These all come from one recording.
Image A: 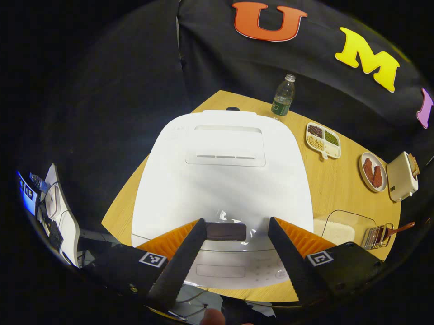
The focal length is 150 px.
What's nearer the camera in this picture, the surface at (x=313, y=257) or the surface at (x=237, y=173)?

surface at (x=313, y=257)

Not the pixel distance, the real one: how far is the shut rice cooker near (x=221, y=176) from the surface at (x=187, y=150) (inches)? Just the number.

2.5

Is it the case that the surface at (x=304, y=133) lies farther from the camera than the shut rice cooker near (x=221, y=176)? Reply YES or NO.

YES

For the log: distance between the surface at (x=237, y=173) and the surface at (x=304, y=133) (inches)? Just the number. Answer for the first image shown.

14.9

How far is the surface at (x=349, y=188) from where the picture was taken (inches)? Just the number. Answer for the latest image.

11.1

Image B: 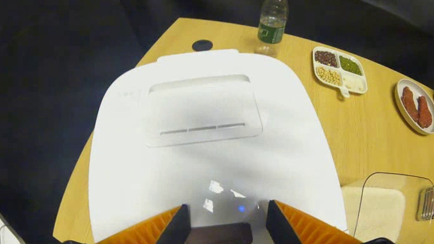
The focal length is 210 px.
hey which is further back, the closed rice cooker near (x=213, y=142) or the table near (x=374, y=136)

table

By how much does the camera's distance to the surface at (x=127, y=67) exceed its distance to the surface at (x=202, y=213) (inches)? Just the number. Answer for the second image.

24.4

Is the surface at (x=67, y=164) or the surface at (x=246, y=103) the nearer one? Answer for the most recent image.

surface at (x=246, y=103)

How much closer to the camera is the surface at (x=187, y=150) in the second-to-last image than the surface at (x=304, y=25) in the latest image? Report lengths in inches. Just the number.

13.4

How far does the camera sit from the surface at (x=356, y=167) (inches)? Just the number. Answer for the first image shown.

12.5

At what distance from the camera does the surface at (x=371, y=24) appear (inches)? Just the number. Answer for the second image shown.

17.3

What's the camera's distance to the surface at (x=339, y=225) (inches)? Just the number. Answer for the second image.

4.6

